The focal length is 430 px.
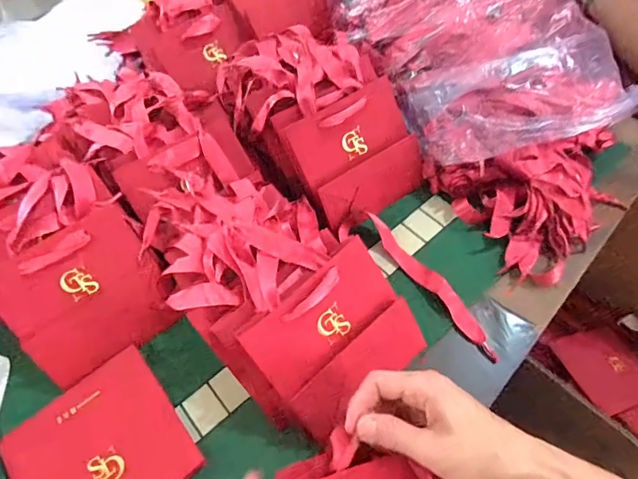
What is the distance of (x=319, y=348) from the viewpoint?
14.97 inches

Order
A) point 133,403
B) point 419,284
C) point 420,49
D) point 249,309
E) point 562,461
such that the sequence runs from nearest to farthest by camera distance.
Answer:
1. point 562,461
2. point 249,309
3. point 133,403
4. point 419,284
5. point 420,49

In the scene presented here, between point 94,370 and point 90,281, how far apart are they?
0.289 ft

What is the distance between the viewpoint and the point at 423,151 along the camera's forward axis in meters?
0.521

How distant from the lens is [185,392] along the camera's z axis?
44.4 centimetres

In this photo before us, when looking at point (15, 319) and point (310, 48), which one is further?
point (310, 48)

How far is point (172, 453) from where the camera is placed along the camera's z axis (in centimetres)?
38.6

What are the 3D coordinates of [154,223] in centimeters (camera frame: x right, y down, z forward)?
(-17.1, -1.6, 44.8)

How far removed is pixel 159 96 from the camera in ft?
1.659

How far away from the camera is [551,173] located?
0.461 m

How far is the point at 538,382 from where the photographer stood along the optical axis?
50.7 cm

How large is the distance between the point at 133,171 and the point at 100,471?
289mm

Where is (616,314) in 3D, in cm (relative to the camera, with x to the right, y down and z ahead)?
(55.9, 14.0, 81.3)

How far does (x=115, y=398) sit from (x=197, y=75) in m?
0.416

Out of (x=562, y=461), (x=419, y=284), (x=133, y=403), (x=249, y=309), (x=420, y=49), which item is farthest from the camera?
(x=420, y=49)

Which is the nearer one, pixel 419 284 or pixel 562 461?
pixel 562 461

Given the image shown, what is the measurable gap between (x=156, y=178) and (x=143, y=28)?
27.0 cm

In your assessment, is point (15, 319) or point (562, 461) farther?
point (15, 319)

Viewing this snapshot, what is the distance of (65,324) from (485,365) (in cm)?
41.5

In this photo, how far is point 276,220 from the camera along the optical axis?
1.357ft

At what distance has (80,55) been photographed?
0.640 meters

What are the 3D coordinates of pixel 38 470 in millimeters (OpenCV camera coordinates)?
(-246, 202, 380)

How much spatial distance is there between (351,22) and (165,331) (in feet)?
1.512
